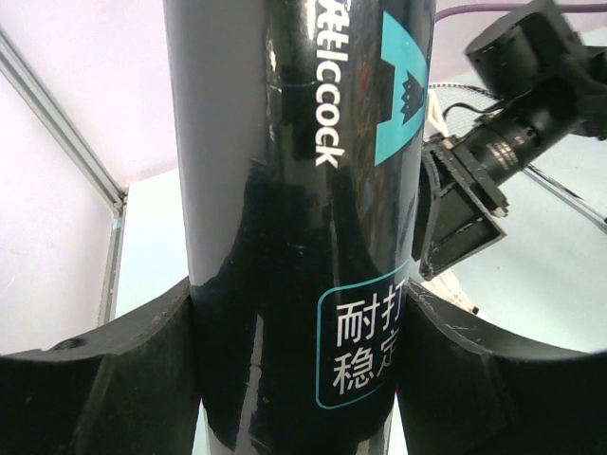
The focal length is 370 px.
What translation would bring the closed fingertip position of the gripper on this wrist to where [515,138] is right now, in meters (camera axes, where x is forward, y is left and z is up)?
(0.174, -0.186, 0.098)

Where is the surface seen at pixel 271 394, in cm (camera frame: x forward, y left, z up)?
(9.2, 0.9, -4.1)

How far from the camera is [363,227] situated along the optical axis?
8.3 cm

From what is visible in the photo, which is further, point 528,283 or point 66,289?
point 66,289

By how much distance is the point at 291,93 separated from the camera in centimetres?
7.2

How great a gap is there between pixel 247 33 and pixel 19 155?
0.63 m

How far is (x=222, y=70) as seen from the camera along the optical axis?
0.07m

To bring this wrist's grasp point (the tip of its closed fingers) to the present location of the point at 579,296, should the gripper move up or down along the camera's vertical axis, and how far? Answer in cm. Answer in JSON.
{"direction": "down", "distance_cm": 5.8}

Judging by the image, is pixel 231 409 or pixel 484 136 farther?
pixel 484 136

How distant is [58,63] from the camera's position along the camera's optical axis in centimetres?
60.4

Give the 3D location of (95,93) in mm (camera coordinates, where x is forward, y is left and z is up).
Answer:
(646, 372, 241)

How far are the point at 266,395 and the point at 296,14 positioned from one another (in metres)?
0.09

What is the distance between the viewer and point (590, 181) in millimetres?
529

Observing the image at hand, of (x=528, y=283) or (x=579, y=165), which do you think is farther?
(x=579, y=165)

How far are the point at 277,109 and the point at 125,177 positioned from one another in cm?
78.8

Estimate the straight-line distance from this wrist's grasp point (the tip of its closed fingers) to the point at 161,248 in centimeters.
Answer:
52.6

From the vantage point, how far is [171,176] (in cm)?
75.7

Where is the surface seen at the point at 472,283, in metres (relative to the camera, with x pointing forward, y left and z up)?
(0.458, -0.206, -0.067)

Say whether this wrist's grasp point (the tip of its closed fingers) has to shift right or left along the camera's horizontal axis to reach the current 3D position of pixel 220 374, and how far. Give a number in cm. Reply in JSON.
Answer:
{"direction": "left", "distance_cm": 1.7}

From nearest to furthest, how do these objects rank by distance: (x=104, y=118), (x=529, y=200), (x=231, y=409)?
(x=231, y=409), (x=529, y=200), (x=104, y=118)

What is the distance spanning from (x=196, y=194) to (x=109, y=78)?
682mm

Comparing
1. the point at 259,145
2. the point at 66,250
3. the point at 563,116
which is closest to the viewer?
the point at 259,145

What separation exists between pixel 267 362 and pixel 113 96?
71.3 centimetres

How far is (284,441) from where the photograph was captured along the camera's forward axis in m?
0.10

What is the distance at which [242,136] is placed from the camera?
7.6cm

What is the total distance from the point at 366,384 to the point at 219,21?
9.1 cm

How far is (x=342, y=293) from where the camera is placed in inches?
3.35
